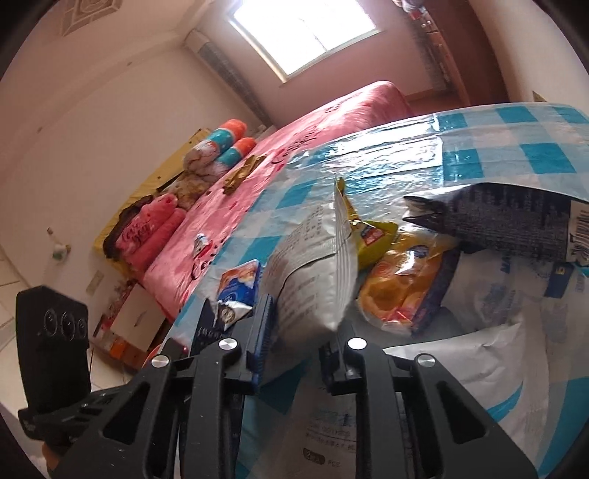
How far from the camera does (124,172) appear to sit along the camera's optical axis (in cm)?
181.7

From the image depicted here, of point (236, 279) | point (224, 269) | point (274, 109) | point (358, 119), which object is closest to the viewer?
point (236, 279)

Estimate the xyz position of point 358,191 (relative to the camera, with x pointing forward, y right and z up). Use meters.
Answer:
(0.247, 0.069, 0.060)

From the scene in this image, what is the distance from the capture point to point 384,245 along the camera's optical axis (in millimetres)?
153

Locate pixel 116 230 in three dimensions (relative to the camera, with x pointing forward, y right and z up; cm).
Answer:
(141.1, -146.4, 10.7)

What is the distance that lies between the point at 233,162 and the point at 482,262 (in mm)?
2180

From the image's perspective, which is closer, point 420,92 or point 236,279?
point 236,279

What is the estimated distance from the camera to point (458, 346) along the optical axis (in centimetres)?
7.6

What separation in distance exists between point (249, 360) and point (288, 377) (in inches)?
3.61

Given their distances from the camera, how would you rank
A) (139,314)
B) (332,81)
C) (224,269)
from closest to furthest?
1. (224,269)
2. (139,314)
3. (332,81)

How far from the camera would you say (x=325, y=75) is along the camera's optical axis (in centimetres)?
210.6

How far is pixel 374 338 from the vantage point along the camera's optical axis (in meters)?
0.128

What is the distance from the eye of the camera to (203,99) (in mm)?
2442

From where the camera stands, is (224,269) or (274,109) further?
(274,109)

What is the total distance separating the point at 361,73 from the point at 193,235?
2.363 meters

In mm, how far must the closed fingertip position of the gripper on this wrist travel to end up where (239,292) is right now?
89

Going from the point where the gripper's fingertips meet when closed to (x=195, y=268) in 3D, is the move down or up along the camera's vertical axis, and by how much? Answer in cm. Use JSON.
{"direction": "down", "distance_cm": 4.7}

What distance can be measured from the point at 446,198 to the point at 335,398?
0.131 metres

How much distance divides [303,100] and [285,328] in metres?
3.035

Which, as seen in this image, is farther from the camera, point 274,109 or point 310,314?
point 274,109

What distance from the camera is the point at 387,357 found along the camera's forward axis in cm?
6.7

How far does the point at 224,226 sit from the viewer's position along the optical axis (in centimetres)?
85.2

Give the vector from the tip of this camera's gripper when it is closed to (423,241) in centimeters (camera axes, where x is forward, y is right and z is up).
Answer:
(1.1, 8.7, 3.8)

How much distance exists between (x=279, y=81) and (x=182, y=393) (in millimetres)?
3167

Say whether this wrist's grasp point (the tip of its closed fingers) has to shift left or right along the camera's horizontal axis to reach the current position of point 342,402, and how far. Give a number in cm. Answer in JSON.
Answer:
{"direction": "right", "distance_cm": 2.6}

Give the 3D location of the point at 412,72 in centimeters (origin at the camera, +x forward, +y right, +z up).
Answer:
(162.5, 121.1, 178.5)

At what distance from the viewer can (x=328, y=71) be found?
2.047 metres
